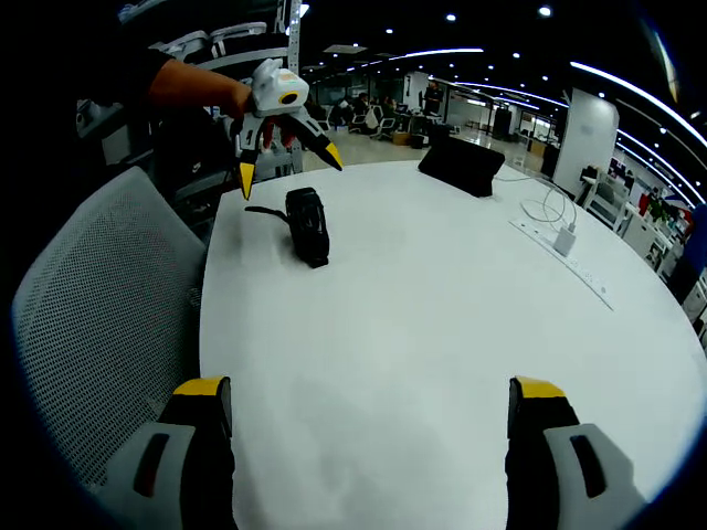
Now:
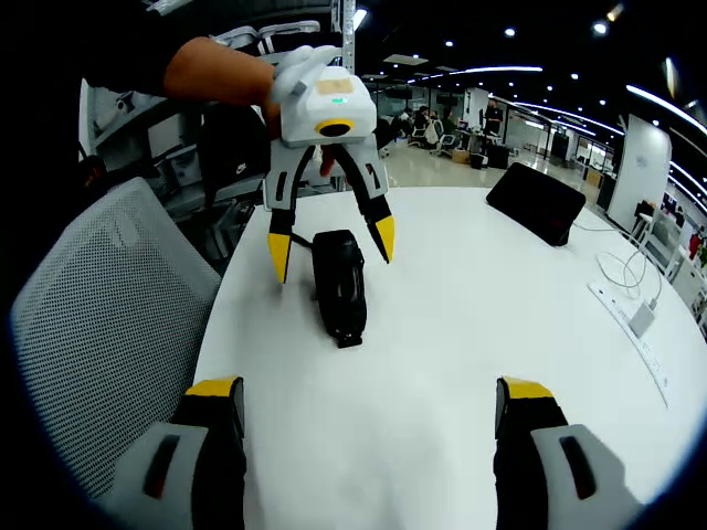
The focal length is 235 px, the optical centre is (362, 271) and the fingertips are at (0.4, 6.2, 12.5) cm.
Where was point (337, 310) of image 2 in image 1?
[310, 239]
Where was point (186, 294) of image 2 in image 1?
[178, 265]
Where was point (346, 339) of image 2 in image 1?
[316, 262]
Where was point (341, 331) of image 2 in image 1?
[311, 257]
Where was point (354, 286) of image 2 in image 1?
[319, 221]
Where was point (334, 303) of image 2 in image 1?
[308, 233]
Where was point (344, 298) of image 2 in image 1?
[312, 228]
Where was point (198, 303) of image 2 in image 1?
[189, 269]
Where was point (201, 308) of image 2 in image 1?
[192, 273]
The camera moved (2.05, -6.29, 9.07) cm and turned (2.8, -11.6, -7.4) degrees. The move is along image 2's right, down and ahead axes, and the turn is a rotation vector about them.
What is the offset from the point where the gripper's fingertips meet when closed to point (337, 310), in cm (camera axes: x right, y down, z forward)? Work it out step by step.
Same point in image 1: (310, 239)
Lens distortion: small
Without the rotation = (310, 239) rotated by (-2.8, 11.6, 7.4) degrees = (362, 248)
Shift in y = 248 - 310 = -62 px
Pixels from centre = 248 - 271 = -23 px
Depth = (focal length × move down - pixels from centre × move ahead) / shift = (235 × (-6.29) - (-23) × 9.07) / (-62) = (-1478.15 - (-208.61)) / (-62) = -1269.54 / (-62) = 20.5 cm
Right of the camera = (x - centre x) × depth / focal length = (337 - 362) × 20.5 / 235 = -2.2 cm
Down from the camera = (y - centre y) × depth / focal length = (310 - 271) × 20.5 / 235 = 3.4 cm
From the fingertips = (right, down, depth) - fingertips = (-2.2, 3.4, 20.5) - (0.4, 6.2, 12.5) = (-2.6, -2.8, 8.0) cm
Between the fingers? no
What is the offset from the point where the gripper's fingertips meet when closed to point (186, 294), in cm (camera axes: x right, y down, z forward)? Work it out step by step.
Same point in image 1: (178, 265)
Lens distortion: large, but it has little effect on this depth
Without the rotation = (178, 265) rotated by (-2.8, 11.6, 7.4) degrees = (246, 259)
Shift in x = 246 - 186 = 60 px
Pixels from centre = 246 - 362 = -116 px
Depth = (focal length × move right - pixels from centre × move ahead) / shift = (235 × 2.05 - (-116) × 9.07) / 60 = (481.75 - (-1052.12)) / 60 = 1533.87 / 60 = 25.6 cm
Right of the camera ≈ -24.2 cm
Down from the camera ≈ 3.2 cm
From the fingertips = (right, down, depth) - fingertips = (-24.2, 3.2, 25.6) - (0.4, 6.2, 12.5) = (-24.6, -3.0, 13.1) cm
Between the fingers? no
